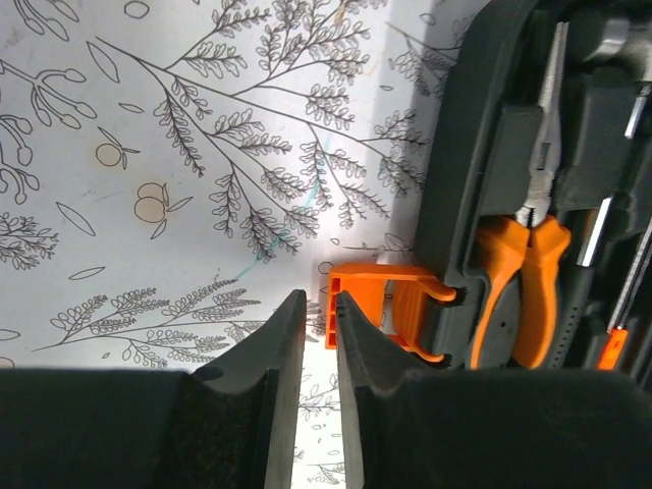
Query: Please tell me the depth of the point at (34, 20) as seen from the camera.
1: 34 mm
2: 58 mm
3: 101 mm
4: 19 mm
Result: 3: 101 mm
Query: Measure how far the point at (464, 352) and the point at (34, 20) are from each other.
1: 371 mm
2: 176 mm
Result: 2: 176 mm
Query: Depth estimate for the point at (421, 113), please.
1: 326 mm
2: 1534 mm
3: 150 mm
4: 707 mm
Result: 3: 150 mm
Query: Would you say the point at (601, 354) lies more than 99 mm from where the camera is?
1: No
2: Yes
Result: 2: Yes
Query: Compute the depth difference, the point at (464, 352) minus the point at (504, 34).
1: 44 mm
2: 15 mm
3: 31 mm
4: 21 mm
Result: 1: 44 mm
